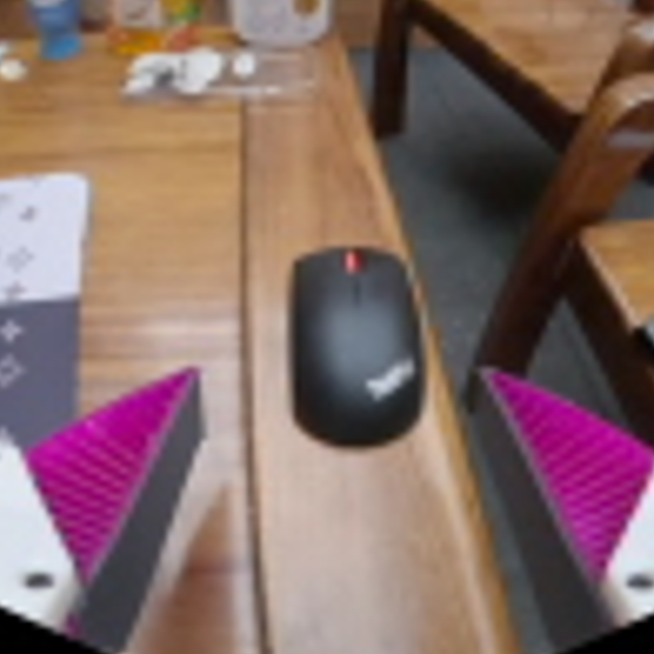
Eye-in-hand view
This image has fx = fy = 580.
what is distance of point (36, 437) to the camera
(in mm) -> Around 232mm.
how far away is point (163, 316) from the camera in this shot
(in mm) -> It's 279mm away.
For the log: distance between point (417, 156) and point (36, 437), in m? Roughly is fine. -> The distance is about 1.20m.
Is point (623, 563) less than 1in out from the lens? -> no
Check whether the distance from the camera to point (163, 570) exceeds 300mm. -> no
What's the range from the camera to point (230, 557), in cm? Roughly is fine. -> Looks like 21cm.
